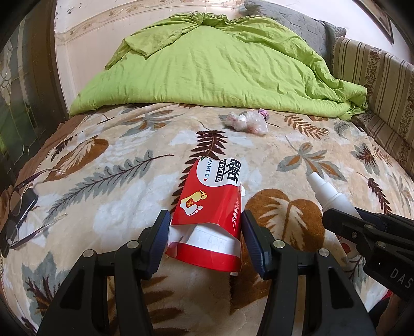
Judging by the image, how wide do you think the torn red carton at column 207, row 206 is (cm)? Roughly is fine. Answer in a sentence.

For the torn red carton at column 207, row 206, the width is 5 cm.

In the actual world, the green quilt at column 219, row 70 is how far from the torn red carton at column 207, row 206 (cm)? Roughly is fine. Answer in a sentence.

A string stretched from the green quilt at column 219, row 70 to the torn red carton at column 207, row 206 would measure 49 cm.

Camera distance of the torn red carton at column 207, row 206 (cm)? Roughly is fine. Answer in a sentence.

The camera sees the torn red carton at column 207, row 206 at a depth of 10 cm.

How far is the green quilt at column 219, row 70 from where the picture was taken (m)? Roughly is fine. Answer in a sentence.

The camera sees the green quilt at column 219, row 70 at a depth of 0.44 m.

